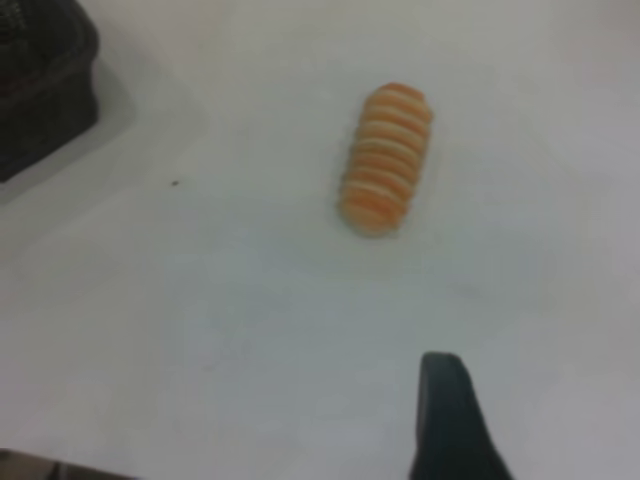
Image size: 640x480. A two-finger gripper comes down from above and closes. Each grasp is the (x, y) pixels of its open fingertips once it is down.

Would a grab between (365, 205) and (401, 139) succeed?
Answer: No

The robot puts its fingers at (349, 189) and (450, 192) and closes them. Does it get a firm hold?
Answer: No

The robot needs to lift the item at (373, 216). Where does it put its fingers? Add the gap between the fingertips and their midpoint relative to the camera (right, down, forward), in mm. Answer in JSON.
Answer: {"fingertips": [[339, 152], [433, 173]], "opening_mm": 85, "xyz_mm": [63, -73, 538]}

